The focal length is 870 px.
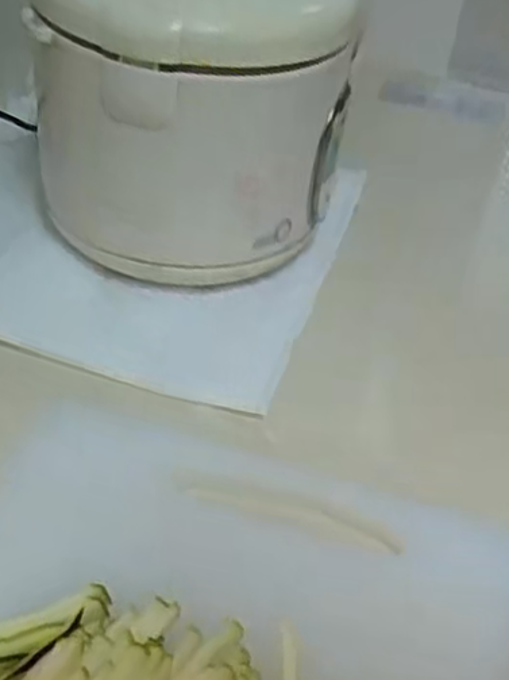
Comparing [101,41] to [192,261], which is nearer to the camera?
[101,41]

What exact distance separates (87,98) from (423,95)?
0.531 m

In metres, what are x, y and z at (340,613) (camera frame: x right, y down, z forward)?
(0.051, 0.160, 0.502)

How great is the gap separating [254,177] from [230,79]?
65 millimetres

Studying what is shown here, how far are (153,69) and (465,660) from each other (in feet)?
1.330

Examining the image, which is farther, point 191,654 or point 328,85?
point 328,85

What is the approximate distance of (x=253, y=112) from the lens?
1.947 feet

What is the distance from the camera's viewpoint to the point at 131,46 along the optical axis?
556mm

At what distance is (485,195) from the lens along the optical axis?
1.085 m

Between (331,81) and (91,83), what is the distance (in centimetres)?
16.3

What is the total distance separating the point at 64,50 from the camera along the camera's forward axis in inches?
23.60

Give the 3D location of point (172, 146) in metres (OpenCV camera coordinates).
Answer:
(-0.055, -0.128, 0.589)

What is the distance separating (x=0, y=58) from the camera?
922 millimetres

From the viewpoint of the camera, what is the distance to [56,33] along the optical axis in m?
0.595

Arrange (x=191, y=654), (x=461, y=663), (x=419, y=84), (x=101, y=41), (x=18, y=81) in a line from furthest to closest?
1. (x=419, y=84)
2. (x=18, y=81)
3. (x=101, y=41)
4. (x=461, y=663)
5. (x=191, y=654)

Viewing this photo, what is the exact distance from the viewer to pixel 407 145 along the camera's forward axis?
1006mm

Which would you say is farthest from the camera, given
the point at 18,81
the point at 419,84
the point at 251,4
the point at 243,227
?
the point at 419,84

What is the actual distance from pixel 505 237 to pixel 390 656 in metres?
0.734

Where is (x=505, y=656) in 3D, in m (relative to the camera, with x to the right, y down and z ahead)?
(0.143, 0.180, 0.486)

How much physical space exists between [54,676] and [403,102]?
0.803m

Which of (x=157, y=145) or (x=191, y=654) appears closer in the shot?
(x=191, y=654)

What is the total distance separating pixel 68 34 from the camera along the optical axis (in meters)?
0.586

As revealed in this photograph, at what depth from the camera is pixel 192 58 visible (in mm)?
550
